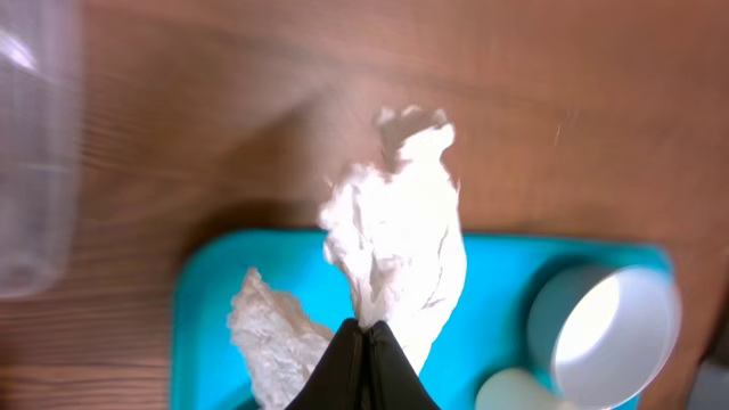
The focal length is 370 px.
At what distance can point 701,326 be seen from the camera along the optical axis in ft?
1.299

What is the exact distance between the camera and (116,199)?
0.217 meters

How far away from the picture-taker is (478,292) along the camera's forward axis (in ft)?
0.992

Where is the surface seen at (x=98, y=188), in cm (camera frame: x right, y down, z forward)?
(-15.6, -1.0, 21.4)

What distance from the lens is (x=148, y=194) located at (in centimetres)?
22.2

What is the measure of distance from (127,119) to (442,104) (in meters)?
0.199

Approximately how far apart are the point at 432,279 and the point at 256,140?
0.574ft

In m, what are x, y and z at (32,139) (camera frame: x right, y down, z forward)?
(-0.181, -0.036, 0.198)

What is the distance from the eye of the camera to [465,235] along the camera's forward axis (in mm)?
286

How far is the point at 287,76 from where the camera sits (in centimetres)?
23.0

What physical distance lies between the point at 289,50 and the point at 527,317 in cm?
28.6

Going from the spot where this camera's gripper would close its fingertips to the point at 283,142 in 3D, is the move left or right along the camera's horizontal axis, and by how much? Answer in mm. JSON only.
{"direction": "left", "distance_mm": 52}

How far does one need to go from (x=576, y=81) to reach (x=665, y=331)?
0.218 metres

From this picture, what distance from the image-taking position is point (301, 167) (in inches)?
9.59

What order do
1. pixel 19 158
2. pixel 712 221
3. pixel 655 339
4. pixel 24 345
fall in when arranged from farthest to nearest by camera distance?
pixel 712 221 > pixel 655 339 > pixel 24 345 > pixel 19 158

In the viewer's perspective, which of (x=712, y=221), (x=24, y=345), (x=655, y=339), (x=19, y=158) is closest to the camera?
(x=19, y=158)

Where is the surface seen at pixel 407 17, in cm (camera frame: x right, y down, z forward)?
(2.7, -12.4, 24.3)

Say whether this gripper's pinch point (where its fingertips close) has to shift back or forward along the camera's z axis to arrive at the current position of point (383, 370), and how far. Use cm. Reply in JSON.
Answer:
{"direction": "back", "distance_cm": 2.9}

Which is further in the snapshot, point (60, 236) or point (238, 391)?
point (238, 391)

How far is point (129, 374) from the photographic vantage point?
240 mm

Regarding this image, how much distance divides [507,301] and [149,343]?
0.890 ft

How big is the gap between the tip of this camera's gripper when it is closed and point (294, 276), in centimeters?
16.7

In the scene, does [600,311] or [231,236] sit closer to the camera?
[231,236]

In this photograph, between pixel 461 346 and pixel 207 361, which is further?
pixel 461 346

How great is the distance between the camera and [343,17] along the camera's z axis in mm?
232

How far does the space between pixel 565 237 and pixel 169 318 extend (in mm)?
315

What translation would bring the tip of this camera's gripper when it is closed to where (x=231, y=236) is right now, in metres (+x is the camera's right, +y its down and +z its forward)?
(-0.083, -0.015, 0.135)
